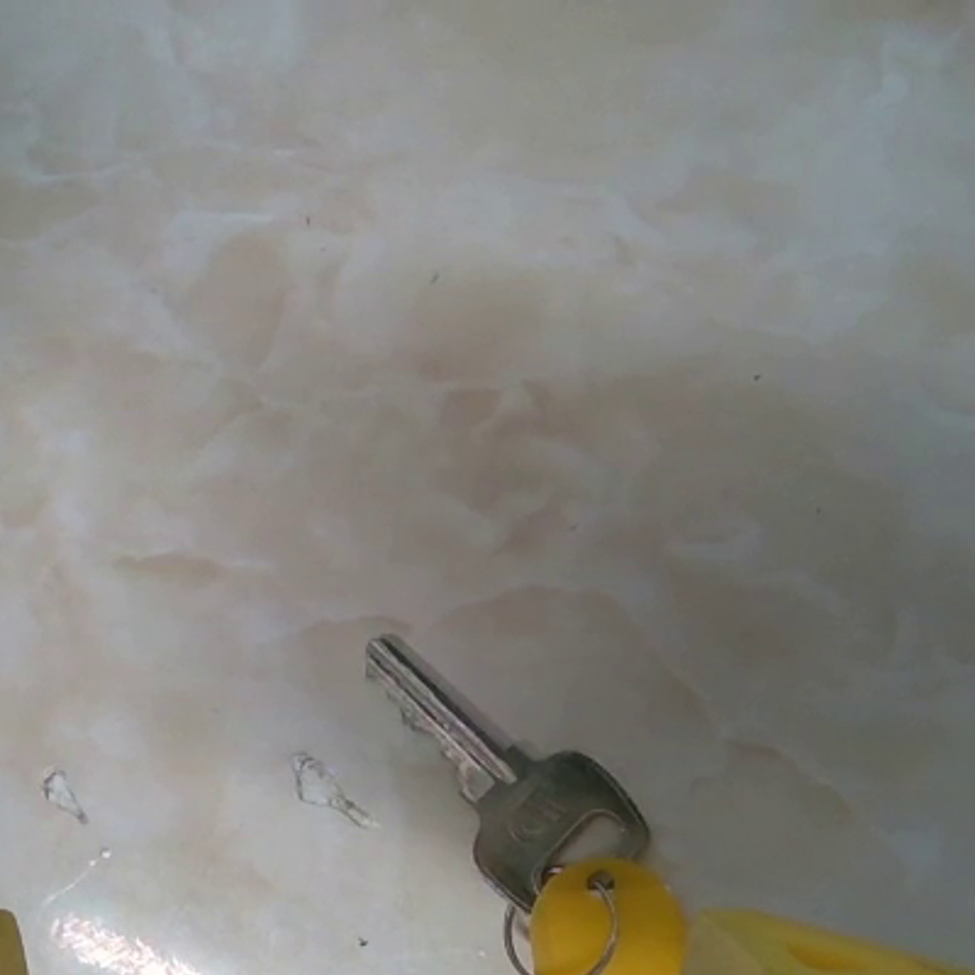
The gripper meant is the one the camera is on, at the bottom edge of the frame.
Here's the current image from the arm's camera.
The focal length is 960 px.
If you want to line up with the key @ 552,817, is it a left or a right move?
Right.
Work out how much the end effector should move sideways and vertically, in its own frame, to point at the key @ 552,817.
Right: 3.0 centimetres, down: 2.1 centimetres.
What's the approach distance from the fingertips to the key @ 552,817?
About 4.8 centimetres.
